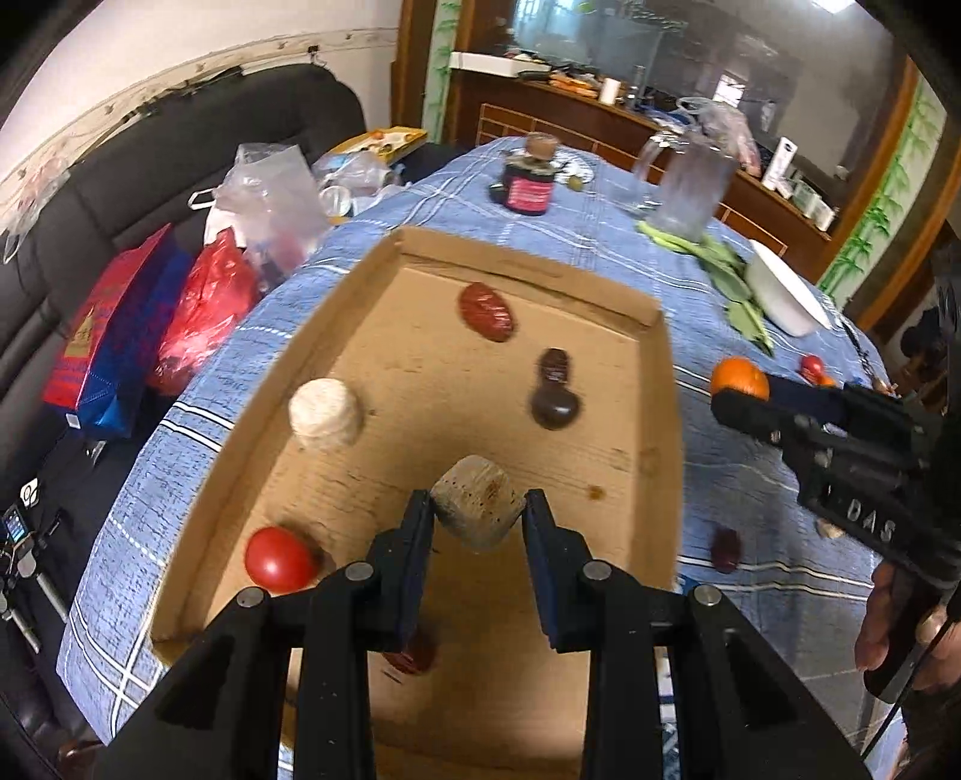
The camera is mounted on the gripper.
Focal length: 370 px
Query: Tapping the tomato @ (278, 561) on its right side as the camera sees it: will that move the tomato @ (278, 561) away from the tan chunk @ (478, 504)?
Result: yes
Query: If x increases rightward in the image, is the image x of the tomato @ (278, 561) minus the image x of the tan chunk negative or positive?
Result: negative
